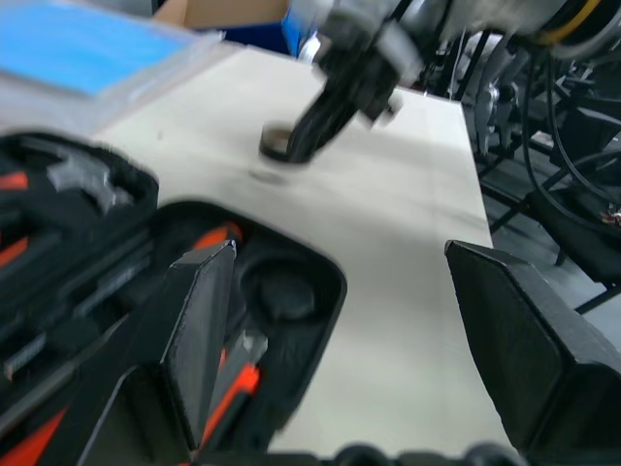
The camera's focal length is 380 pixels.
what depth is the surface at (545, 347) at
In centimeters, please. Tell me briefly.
The z-distance from the camera to the surface at (545, 347) is 6.3 cm.

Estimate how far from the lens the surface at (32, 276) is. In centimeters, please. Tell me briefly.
In camera coordinates, the surface at (32, 276) has a depth of 18.0 cm.

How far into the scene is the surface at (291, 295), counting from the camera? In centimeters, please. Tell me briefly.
In this image, the depth of the surface at (291, 295) is roughly 22.6 cm.

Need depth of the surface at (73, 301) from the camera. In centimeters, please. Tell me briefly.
The surface at (73, 301) appears at a camera distance of 19.0 cm.

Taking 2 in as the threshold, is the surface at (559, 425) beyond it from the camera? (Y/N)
Y.

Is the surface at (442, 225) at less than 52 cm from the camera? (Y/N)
Y.

